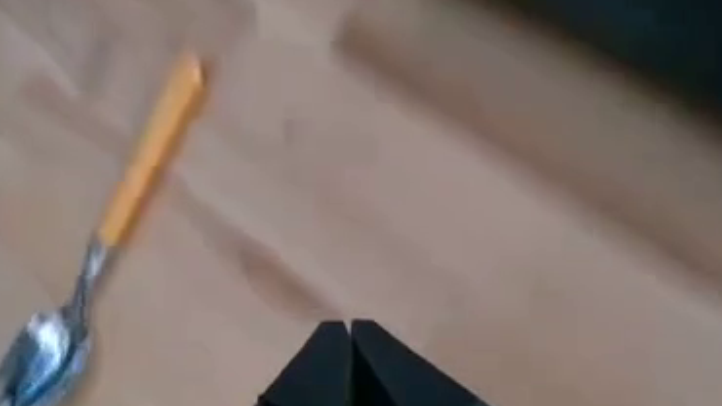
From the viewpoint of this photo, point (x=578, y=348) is 24.9 cm away.
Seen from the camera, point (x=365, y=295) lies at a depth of 27.1 cm.
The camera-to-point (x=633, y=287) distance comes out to 24.8 cm.
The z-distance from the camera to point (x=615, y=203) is 25.5 cm.
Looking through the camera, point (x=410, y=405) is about 7.4 cm away.
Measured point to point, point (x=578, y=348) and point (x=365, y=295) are 8.5 cm apart.
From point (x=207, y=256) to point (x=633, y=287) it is 17.9 cm.
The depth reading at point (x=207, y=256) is 29.2 cm.
